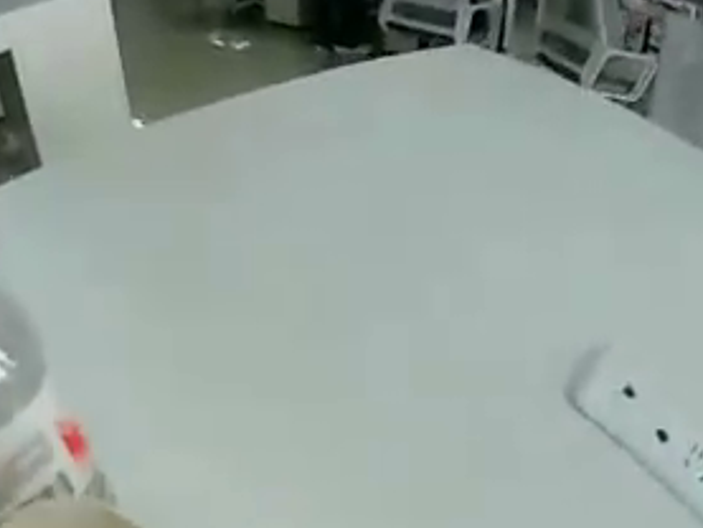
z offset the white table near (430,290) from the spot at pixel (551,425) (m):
0.072
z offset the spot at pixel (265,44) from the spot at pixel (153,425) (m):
3.170
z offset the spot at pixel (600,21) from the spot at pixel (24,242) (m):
1.651
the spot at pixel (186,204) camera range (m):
0.388
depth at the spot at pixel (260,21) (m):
4.004
